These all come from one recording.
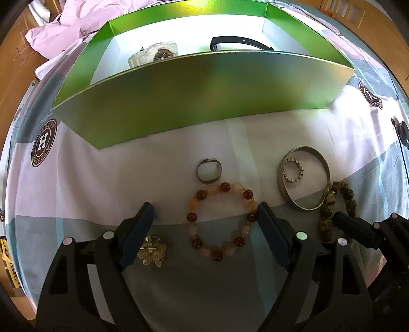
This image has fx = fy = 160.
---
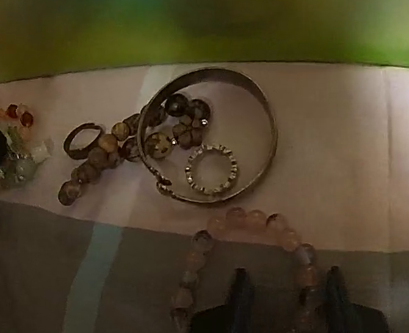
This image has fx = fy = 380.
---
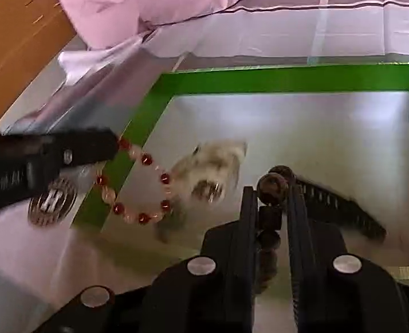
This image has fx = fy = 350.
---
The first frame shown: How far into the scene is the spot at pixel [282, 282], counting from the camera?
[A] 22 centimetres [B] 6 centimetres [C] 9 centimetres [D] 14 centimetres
C

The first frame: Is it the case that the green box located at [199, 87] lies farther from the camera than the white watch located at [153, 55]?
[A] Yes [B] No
B

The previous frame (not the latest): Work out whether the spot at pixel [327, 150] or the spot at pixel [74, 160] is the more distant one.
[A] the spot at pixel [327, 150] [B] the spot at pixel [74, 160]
B

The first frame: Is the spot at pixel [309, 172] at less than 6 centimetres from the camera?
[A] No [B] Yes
A

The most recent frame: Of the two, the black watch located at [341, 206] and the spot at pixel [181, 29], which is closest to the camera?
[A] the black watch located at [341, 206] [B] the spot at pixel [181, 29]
A

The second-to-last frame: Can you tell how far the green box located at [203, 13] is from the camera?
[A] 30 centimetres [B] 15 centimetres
B

